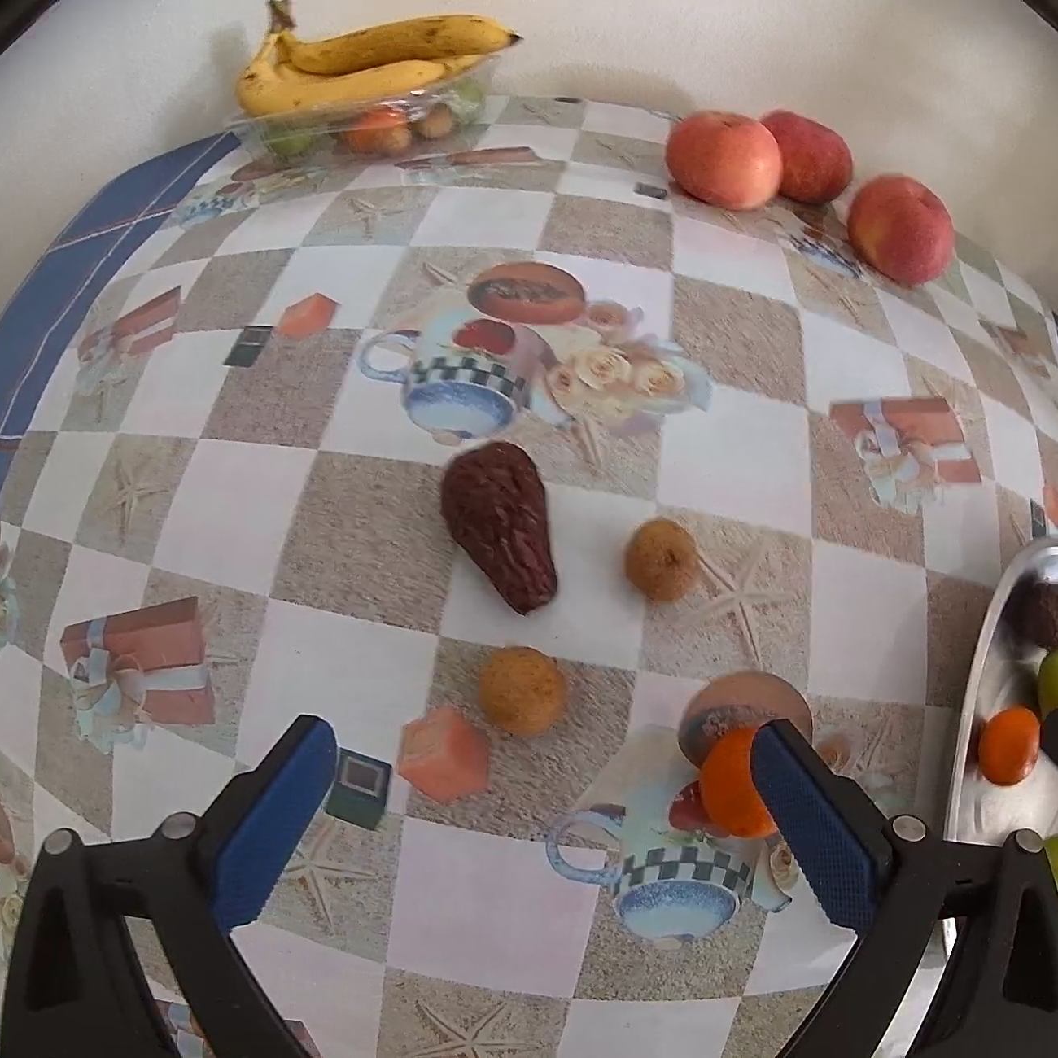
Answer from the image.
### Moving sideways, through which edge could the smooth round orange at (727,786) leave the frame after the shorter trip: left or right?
right

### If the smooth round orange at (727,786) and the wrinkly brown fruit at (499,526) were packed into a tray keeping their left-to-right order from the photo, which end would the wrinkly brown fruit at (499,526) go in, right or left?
left

